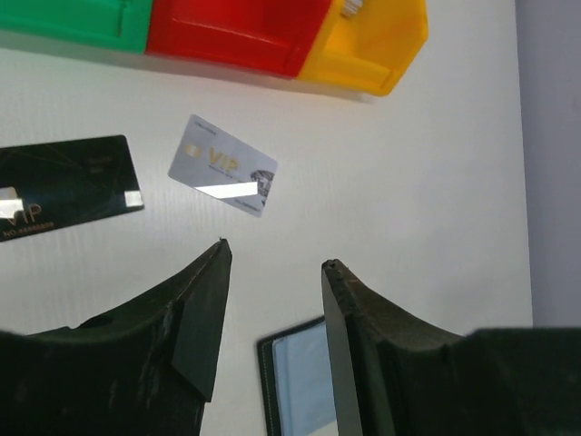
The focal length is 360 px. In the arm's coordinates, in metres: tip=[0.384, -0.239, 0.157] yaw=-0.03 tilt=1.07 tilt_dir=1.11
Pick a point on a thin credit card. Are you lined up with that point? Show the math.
Thin credit card: at (57, 185)
Going straight down, the gripper lands at: (169, 256)
Offset right in the picture ≈ -0.070 m
Offset up in the picture ≈ 0.046 m
Picture right, in the arm's axes = (cos(yaw), sin(yaw)) = (cos(-0.03), sin(-0.03)) = (1.000, -0.030)
Picture up, in the arm's axes = (-sin(yaw), cos(yaw)) = (0.030, 1.000)
Move = offset right · picture right + offset up · picture up = -0.070 · (1.000, -0.030) + 0.046 · (0.030, 1.000) = (-0.069, 0.048) m
Target = tip + move = (0.384, -0.239) + (-0.069, 0.048) = (0.315, -0.191) m
Distance to move = √((-0.069)² + 0.048²) = 0.084 m
Lined up (within 0.02 m)? 0.084 ≥ 0.02, so no
